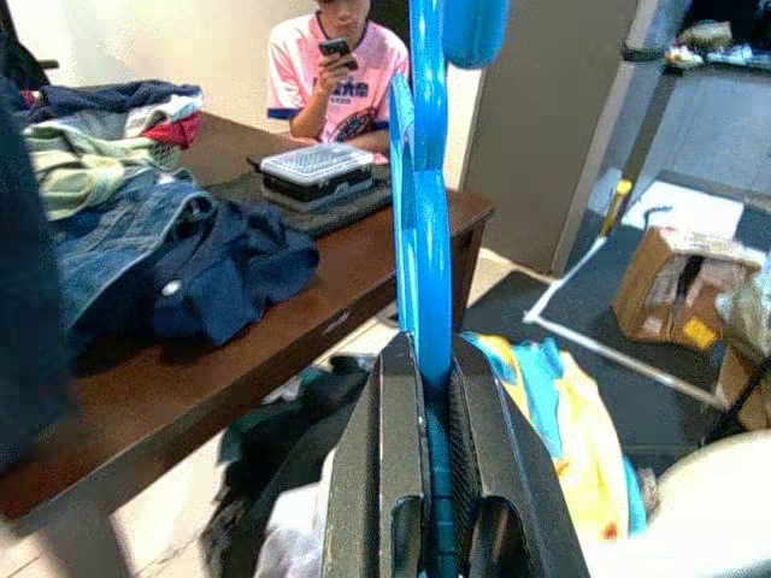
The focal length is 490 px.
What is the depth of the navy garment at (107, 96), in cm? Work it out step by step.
Actual size ≈ 19.8 cm
Edges: (35, 105), (197, 86)
Size in pixels = √((197 - 35)² + (105 - 86)²) = 163 px
Distance from the camera = focal length · actual size / size in pixels = 490 · 19.8 / 163 = 59.5 cm
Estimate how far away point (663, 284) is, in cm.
156.4
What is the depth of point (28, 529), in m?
0.299
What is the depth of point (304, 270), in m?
0.509
